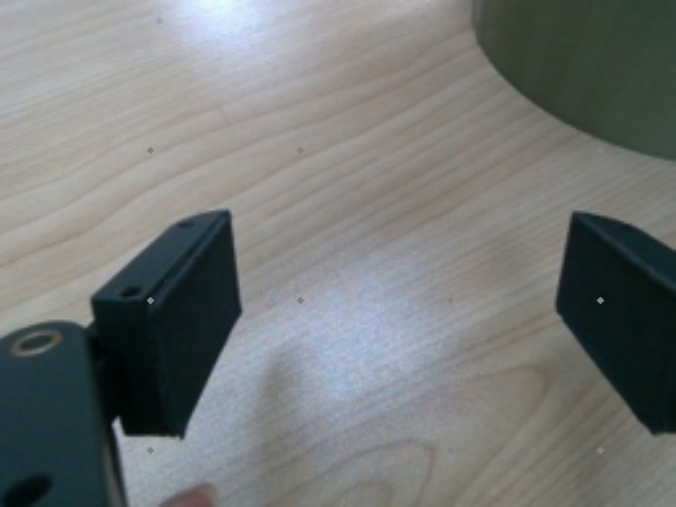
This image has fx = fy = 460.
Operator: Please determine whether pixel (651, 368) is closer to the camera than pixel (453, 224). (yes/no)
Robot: yes
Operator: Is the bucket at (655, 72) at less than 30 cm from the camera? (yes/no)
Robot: yes
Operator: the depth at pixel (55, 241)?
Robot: 15.2 cm
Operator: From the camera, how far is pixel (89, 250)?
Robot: 14.9 cm
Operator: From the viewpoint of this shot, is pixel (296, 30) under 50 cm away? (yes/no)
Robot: yes
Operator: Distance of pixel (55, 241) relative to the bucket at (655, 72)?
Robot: 19.2 cm
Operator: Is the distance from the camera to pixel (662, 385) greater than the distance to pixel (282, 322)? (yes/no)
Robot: no
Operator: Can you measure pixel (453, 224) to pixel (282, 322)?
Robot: 6.1 cm
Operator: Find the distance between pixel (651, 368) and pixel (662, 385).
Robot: 0.3 cm
